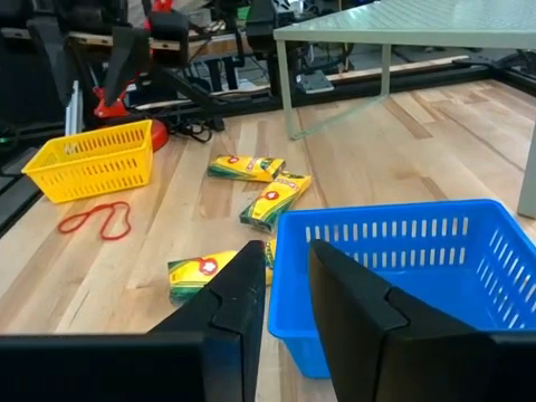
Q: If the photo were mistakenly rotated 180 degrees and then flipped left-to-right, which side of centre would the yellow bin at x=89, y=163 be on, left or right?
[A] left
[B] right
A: A
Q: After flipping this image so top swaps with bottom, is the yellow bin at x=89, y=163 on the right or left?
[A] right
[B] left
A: B
